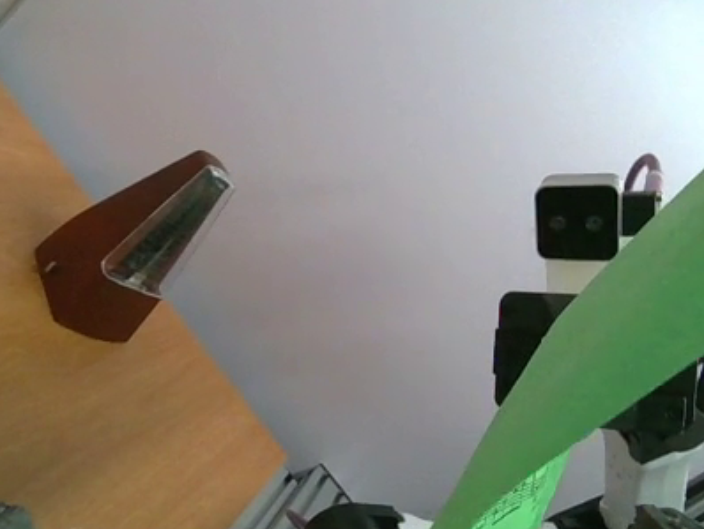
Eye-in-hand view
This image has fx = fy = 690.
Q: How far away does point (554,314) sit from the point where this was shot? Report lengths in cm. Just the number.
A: 37
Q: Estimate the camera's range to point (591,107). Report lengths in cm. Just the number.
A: 77
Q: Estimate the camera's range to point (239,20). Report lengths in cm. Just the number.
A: 84
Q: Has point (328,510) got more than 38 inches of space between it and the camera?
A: nope
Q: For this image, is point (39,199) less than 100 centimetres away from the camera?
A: yep
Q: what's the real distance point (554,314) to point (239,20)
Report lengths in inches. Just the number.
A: 24
